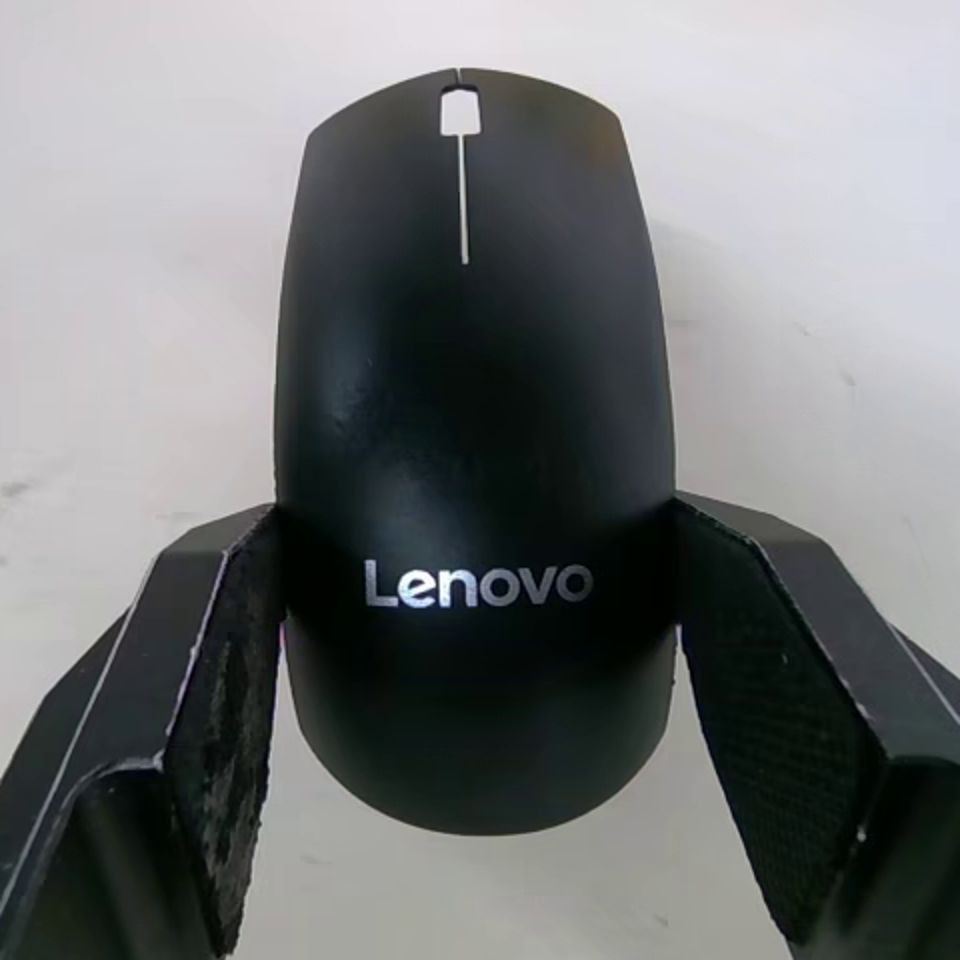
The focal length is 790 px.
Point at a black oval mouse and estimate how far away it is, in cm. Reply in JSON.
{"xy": [479, 459], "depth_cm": 8.7}
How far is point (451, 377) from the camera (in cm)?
9.0
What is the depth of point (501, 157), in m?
0.101
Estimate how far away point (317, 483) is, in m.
0.094
